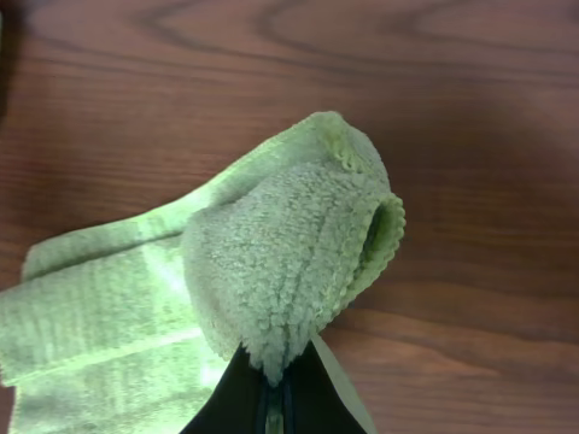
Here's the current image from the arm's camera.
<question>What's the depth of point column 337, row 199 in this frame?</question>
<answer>~91 millimetres</answer>
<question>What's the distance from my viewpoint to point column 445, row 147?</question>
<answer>~268 millimetres</answer>
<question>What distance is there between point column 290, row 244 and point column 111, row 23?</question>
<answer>~308 millimetres</answer>
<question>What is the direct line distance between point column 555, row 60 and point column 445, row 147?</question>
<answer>~110 millimetres</answer>
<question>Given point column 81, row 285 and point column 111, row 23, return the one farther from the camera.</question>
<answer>point column 111, row 23</answer>
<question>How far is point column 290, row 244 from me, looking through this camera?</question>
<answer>~85 millimetres</answer>
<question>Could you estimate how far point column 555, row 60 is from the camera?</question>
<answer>~287 millimetres</answer>
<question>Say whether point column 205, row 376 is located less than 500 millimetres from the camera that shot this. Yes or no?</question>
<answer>yes</answer>
